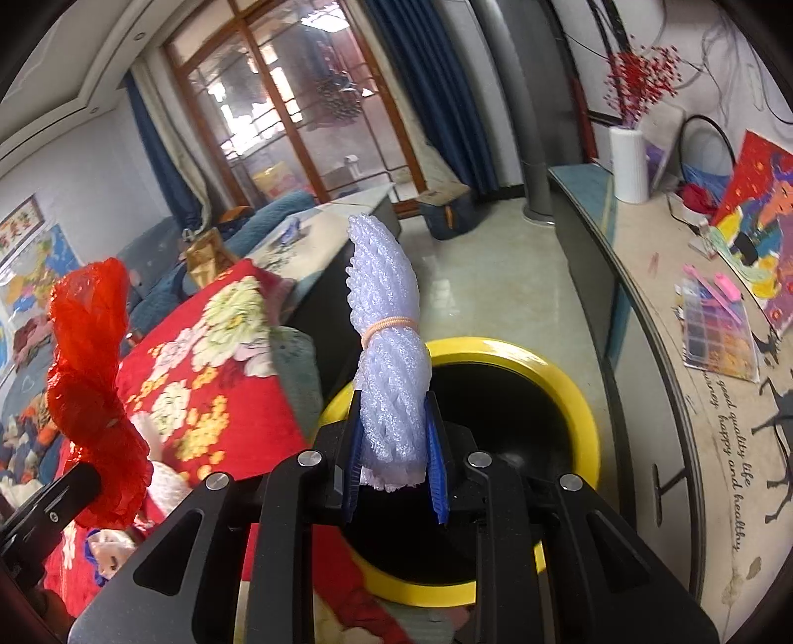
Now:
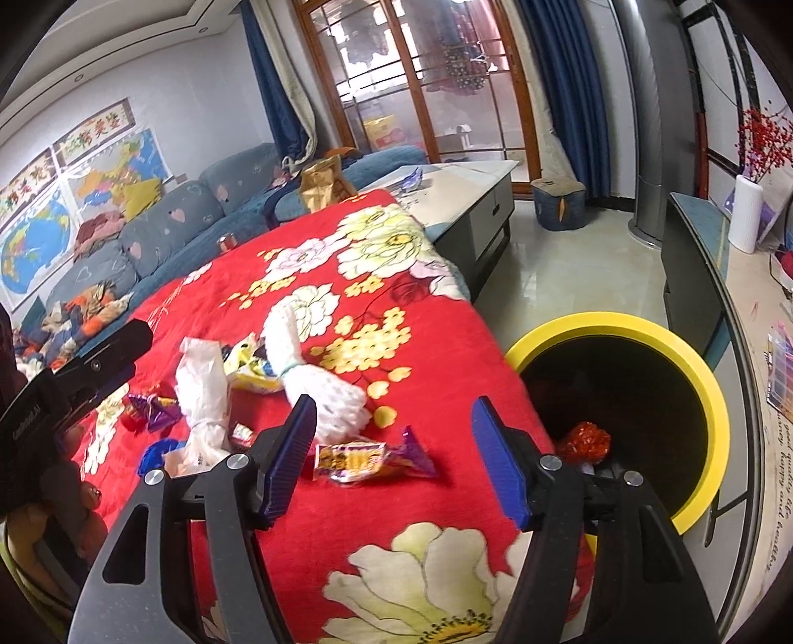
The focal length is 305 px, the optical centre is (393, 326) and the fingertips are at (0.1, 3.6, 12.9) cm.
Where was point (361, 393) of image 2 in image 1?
[183, 479]
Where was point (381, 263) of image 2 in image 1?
[218, 351]
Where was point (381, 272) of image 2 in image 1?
[216, 361]
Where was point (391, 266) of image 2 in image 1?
[223, 353]
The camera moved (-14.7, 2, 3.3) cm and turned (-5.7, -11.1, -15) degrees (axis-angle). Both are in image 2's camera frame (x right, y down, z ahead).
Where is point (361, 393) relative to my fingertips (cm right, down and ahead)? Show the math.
In image 1: (183, 479)
Lens distortion: too large to triangulate
Estimated depth ≈ 20.1 cm
Right of the camera ≈ -2.2 cm
Down from the camera ≈ 4.6 cm
From the fingertips = (right, down, depth) - fingertips = (-2.2, 4.6, 20.1) - (0.1, 3.6, 12.9) = (-2.3, 1.0, 7.2) cm
Between the fingers? no
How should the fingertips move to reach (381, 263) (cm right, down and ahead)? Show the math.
In image 1: (218, 351)
Lens distortion: too large to triangulate
Estimated depth ≈ 37.2 cm
Right of the camera = (x - centre x) × depth / focal length = (381 - 393) × 37.2 / 305 = -1.5 cm
Down from the camera = (y - centre y) × depth / focal length = (263 - 326) × 37.2 / 305 = -7.7 cm
From the fingertips = (right, down, depth) - fingertips = (-1.5, -7.7, 37.2) - (0.1, 3.6, 12.9) = (-1.6, -11.3, 24.3) cm
Between the fingers? no
